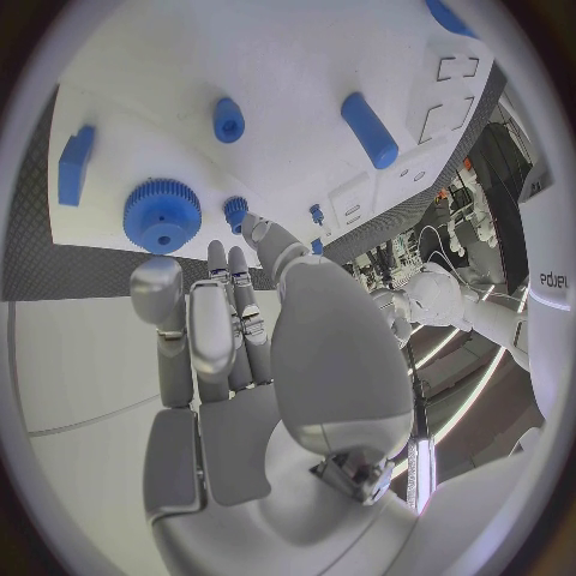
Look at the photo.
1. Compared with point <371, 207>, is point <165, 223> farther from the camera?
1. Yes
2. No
2
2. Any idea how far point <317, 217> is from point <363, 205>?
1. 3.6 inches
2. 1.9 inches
1
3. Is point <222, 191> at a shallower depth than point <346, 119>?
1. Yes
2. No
2
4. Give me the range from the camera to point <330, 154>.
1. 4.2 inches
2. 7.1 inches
1
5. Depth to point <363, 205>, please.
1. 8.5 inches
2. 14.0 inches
1
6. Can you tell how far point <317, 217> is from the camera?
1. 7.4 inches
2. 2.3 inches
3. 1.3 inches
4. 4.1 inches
1
